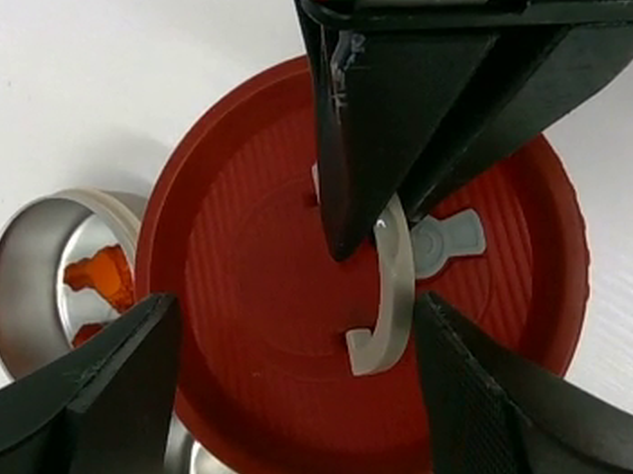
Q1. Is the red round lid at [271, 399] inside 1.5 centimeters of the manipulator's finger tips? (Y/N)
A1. N.

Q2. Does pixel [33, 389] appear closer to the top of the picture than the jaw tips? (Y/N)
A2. N.

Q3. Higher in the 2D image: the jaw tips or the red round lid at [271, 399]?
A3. The jaw tips.

